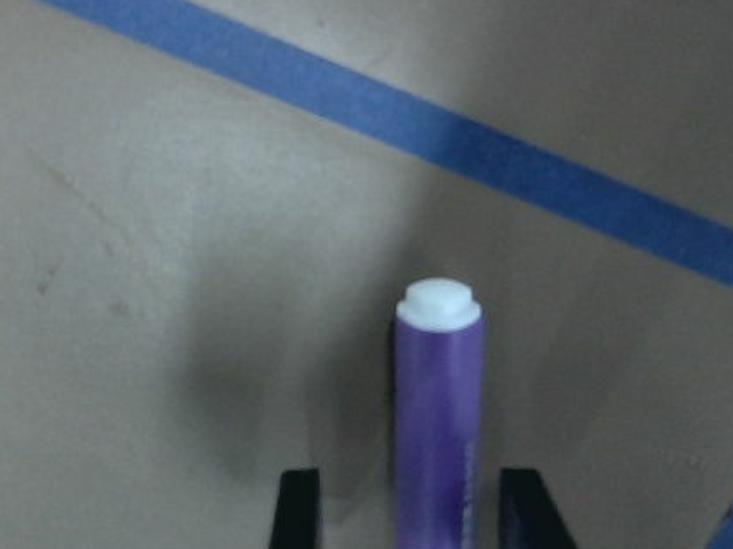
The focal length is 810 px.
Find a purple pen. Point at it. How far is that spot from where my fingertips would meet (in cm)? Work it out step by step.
Where the fingertips would meet: at (409, 518), depth ≈ 16.0 cm
Purple pen: at (440, 329), depth ≈ 14.5 cm
Ahead = object depth - fingertip depth = 14.5 - 16.0 = -1.5 cm
Right of the fingertips ≈ 0.4 cm
Down from the fingertips ≈ -3.9 cm
Distance = √(ahead² + right² + down²) = √((-1.5)² + 0.4² + (-3.9)²) = 4.2 cm
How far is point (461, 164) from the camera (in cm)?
14.8
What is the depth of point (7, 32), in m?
0.14
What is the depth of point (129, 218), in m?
0.15
